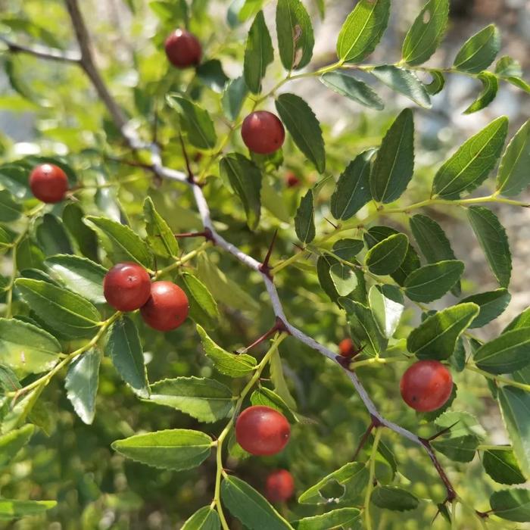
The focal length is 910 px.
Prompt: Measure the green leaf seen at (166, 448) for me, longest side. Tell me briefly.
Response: Looks like 28 millimetres.

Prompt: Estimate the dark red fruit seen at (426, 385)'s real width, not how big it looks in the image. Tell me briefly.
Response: Looks like 15 millimetres.

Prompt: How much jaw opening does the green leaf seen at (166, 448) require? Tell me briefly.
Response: Close to 11 millimetres.

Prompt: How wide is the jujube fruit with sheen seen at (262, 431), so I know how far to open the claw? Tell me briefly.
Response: Just about 15 millimetres.

